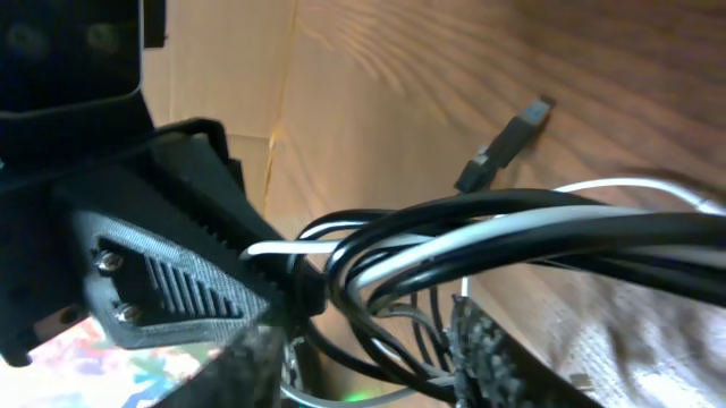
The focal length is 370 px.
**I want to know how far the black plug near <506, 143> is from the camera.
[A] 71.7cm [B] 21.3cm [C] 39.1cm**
[B] 21.3cm

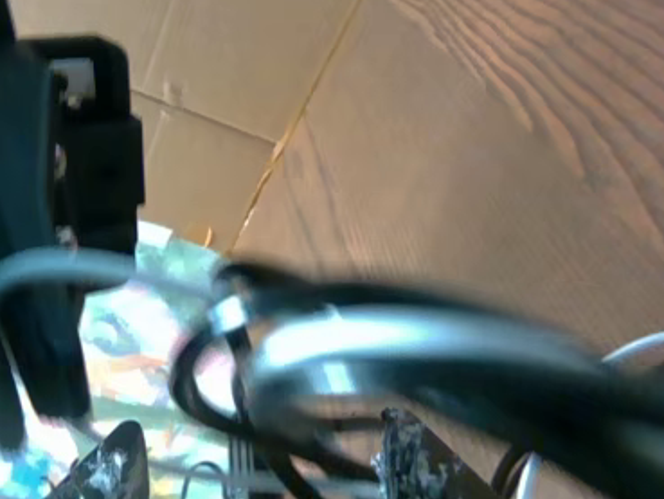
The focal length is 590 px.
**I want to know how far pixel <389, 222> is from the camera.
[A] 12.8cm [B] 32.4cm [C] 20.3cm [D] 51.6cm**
[D] 51.6cm

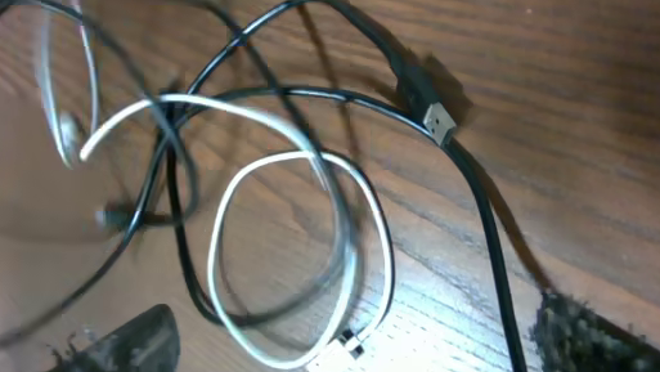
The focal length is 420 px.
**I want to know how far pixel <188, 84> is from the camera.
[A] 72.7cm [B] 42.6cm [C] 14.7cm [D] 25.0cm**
[D] 25.0cm

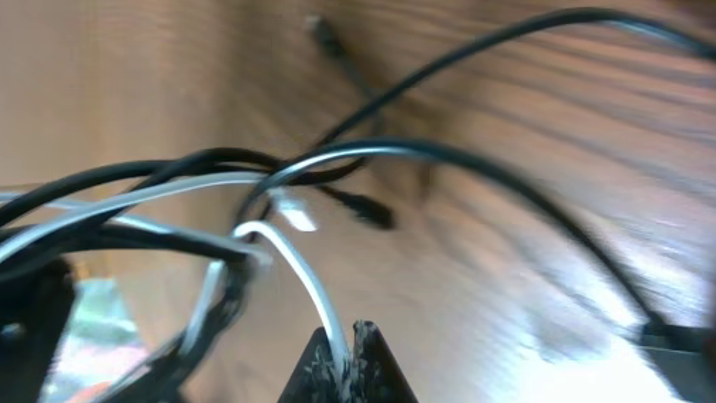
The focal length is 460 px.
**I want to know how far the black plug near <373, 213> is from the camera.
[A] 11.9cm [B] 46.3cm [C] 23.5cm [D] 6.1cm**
[C] 23.5cm

